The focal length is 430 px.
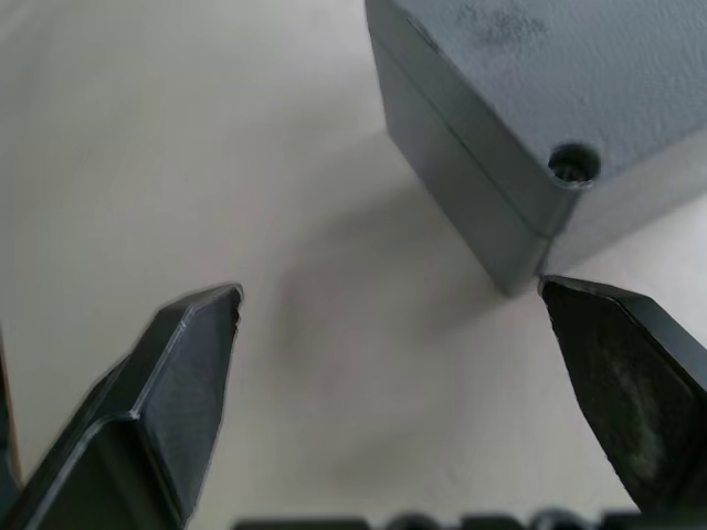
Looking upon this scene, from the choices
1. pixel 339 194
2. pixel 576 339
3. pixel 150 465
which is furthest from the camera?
pixel 339 194

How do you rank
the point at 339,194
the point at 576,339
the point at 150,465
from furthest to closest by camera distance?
the point at 339,194, the point at 576,339, the point at 150,465

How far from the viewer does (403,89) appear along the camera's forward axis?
10.6 cm

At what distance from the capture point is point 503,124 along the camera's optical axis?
0.072 m

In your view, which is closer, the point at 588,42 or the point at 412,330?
the point at 588,42

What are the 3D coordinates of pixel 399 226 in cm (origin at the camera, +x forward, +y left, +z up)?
(12.8, -1.4, 1.1)

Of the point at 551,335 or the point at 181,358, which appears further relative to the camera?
the point at 551,335

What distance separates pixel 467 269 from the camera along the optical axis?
12.0cm

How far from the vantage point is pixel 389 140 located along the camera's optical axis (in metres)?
0.139

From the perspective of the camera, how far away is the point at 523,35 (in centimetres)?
7.9

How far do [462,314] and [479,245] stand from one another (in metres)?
0.019

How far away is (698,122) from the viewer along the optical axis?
67 mm

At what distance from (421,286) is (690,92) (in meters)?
0.070

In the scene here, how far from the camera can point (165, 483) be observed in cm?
6.4

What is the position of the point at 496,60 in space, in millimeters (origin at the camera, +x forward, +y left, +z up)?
(77, -26, 37)

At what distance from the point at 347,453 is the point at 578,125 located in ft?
0.269

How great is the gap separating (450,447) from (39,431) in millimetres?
114

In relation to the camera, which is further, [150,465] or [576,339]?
[576,339]

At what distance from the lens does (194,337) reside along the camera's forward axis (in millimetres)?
75

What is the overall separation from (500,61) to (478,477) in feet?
0.276

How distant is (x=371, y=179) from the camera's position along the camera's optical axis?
135 mm

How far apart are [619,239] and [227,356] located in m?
0.103

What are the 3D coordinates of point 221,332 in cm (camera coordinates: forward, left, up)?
(8.9, 2.7, -1.4)
